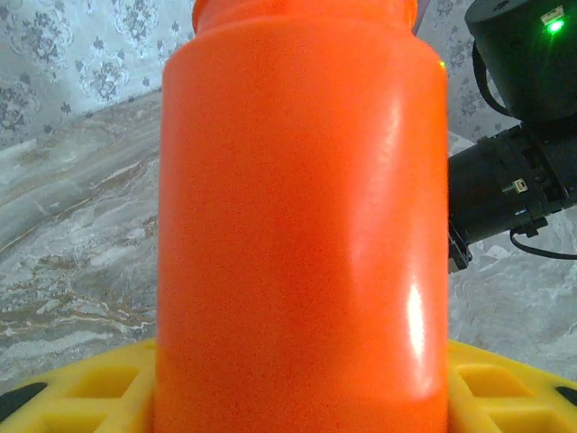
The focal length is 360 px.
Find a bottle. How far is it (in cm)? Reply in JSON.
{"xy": [302, 216], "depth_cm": 5.1}
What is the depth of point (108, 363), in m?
0.068
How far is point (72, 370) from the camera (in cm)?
6.6
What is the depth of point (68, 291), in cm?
29.1
